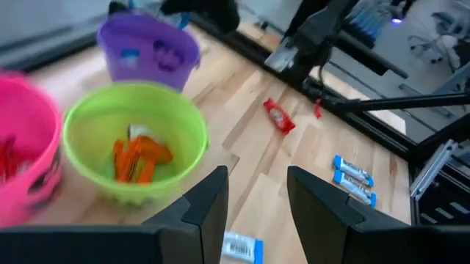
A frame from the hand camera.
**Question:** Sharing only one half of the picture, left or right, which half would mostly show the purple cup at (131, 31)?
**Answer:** left

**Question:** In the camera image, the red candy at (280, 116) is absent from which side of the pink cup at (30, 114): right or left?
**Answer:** left

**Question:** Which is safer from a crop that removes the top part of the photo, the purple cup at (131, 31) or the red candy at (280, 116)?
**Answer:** the red candy

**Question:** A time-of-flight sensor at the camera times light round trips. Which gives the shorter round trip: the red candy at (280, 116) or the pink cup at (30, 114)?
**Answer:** the pink cup

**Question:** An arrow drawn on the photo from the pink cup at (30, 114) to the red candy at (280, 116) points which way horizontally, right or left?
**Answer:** right

